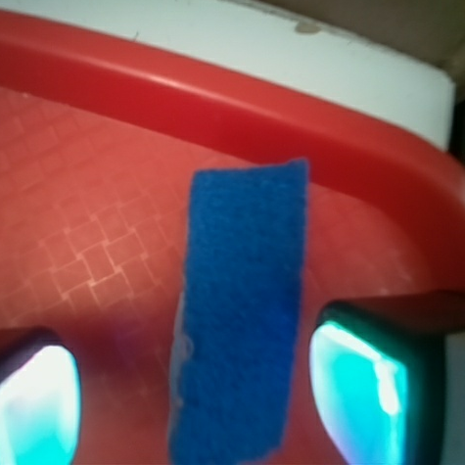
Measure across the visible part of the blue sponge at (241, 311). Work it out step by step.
True size ≈ 2.6 cm
Endpoints: (183, 305), (297, 318)
Size in the image = √((297 - 183)² + (318 - 305)²) = 115 px
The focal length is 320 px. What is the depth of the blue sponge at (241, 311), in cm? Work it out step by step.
Depth = focal length × true size / size in the image = 320 × 2.6 / 115 = 7.2 cm
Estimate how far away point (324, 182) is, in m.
0.091
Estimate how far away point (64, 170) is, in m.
0.088
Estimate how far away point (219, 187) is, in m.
0.076
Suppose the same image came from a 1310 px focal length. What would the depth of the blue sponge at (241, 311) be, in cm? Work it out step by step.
Depth = focal length × true size / size in the image = 1310 × 2.6 / 115 = 29.6 cm
